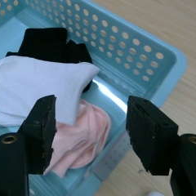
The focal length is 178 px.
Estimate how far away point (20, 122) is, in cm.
23.4
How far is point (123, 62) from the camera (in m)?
0.241
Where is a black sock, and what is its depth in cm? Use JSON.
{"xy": [50, 42], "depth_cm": 27.3}
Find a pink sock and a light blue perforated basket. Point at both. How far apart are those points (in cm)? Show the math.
Pink sock: pixel (86, 135), depth ≈ 20.2 cm
Light blue perforated basket: pixel (165, 57), depth ≈ 18.6 cm
Offset in the image plane ≈ 11.8 cm
Depth offset = 20.2 − 18.6 = 1.6 cm
Straight-line distance = √(offset in the image plane² + depth offset²) = √(11.8² + 1.6²) = 11.9 cm
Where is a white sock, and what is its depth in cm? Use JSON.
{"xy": [34, 86], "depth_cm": 23.1}
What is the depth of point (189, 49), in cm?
27.3
